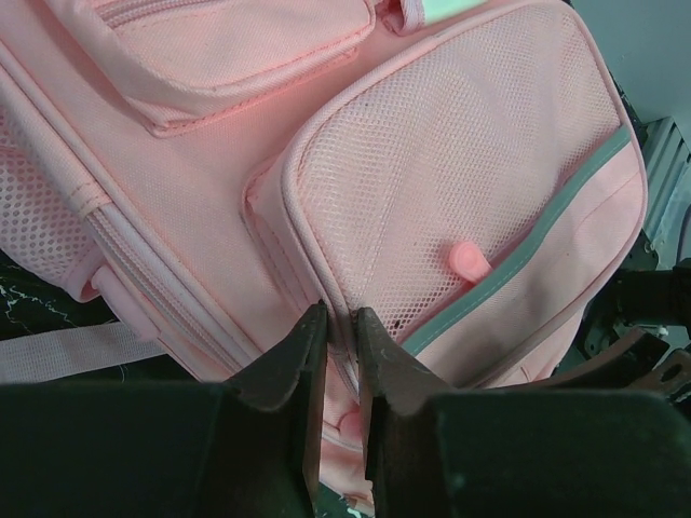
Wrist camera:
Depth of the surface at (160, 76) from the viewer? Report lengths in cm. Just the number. 14.0
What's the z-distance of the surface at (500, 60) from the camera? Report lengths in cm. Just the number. 19.6
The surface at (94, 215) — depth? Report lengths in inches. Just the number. 5.4
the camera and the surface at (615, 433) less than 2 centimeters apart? Nope.
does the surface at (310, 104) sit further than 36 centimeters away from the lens Nope.
